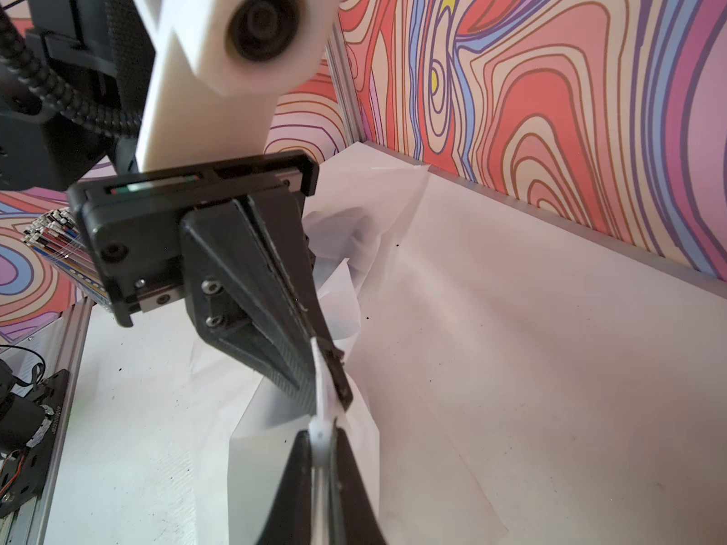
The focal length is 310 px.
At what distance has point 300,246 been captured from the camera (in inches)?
4.66

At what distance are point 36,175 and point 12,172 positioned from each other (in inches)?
0.48

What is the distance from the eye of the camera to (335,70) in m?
0.687

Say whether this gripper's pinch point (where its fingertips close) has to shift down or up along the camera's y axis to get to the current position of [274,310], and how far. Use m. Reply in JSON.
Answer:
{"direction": "up", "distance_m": 0.038}

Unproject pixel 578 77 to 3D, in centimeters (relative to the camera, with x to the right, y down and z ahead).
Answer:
(23.1, -19.9, 36.9)

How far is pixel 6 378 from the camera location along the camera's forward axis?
338 mm

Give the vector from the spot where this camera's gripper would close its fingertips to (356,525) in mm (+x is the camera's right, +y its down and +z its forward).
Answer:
(10, -3, -33)

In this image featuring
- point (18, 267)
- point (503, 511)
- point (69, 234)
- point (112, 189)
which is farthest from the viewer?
point (18, 267)

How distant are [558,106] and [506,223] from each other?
0.453ft

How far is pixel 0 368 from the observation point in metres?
0.331

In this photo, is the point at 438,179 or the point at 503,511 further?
the point at 438,179

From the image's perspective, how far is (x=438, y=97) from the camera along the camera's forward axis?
0.539m

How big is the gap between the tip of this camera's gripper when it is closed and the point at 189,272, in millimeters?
79

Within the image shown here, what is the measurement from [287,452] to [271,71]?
0.294 metres

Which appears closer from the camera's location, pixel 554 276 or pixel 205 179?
pixel 205 179

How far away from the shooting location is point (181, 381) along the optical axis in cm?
39.7

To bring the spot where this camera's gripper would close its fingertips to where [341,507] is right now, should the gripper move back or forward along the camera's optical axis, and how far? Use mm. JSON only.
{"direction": "back", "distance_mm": 30}

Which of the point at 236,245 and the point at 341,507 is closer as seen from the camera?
the point at 341,507

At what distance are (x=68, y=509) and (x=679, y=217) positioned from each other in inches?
28.89

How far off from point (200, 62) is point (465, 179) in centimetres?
55.7

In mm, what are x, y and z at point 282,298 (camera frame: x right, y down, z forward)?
(-29, 8, 103)

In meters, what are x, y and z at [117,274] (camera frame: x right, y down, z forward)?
(-0.088, 0.000, 0.098)

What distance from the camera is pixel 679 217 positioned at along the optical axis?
0.361 metres

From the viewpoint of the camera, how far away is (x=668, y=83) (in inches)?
12.48

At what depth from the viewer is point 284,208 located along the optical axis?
122 millimetres

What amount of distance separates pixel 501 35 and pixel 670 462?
1.437ft

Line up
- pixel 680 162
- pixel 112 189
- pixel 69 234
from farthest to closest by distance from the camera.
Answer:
1. pixel 69 234
2. pixel 680 162
3. pixel 112 189
